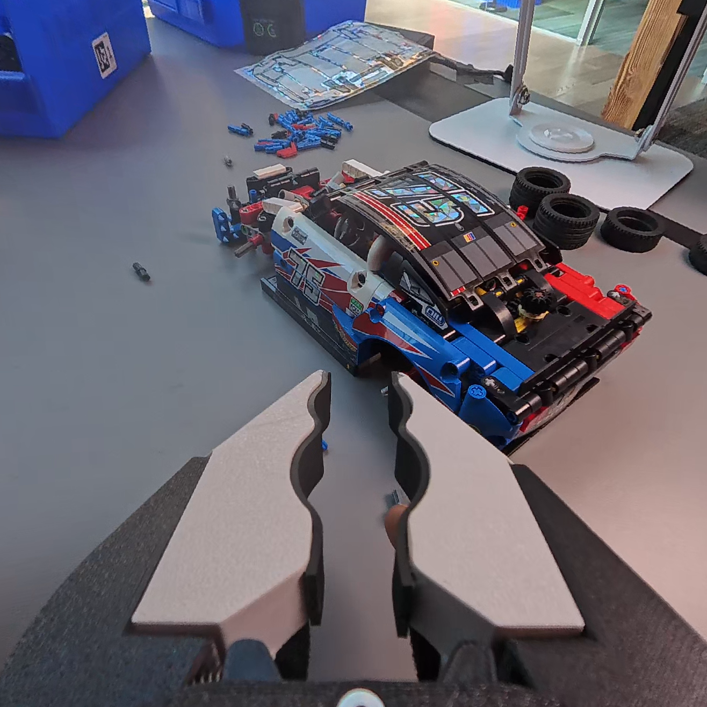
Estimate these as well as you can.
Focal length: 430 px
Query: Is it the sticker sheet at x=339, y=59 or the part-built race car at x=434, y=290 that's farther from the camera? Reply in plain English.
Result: Ranking the sticker sheet at x=339, y=59 and the part-built race car at x=434, y=290 by depth, the farther comes out as the sticker sheet.
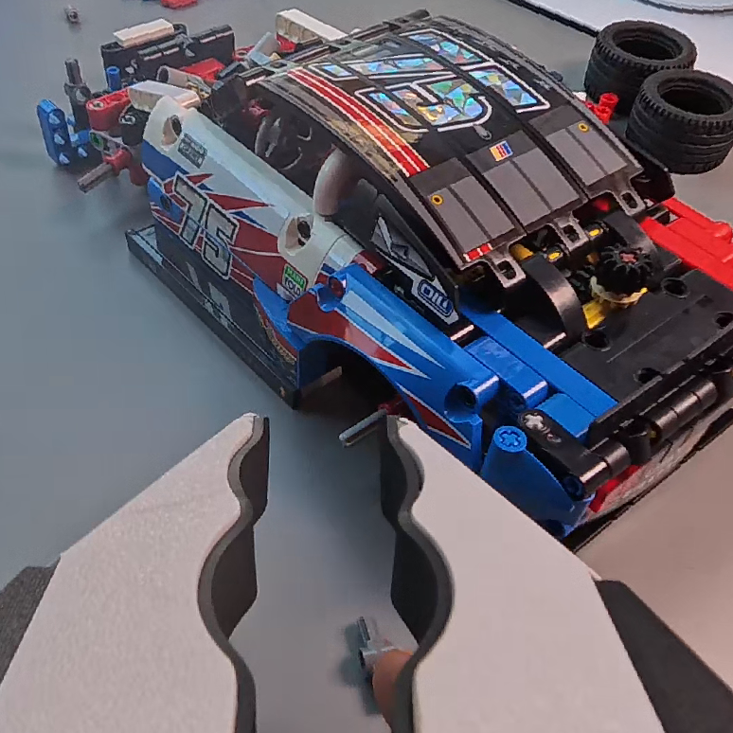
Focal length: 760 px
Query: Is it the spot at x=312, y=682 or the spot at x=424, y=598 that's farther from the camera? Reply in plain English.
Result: Ranking the spot at x=312, y=682 and the spot at x=424, y=598 by depth, the farther comes out as the spot at x=312, y=682.
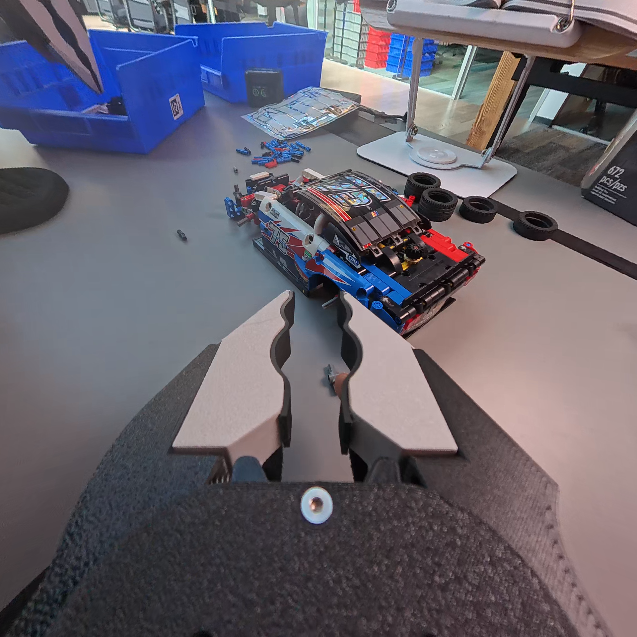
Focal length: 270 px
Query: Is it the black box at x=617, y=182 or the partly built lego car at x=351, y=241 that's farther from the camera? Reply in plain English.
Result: Ranking the black box at x=617, y=182 and the partly built lego car at x=351, y=241 by depth, the farther comes out as the black box.
